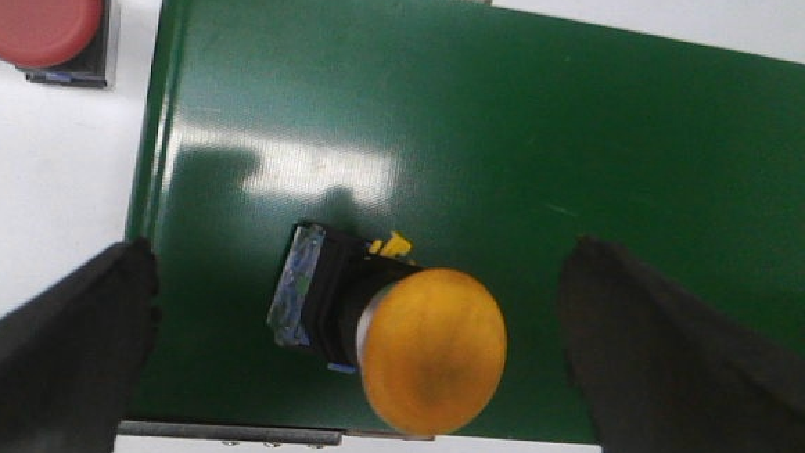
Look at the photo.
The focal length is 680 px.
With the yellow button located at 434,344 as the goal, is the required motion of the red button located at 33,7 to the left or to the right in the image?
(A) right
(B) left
(A) right
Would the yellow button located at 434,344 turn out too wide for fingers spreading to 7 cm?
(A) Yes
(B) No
(B) No
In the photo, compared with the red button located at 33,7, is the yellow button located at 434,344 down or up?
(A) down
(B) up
(A) down
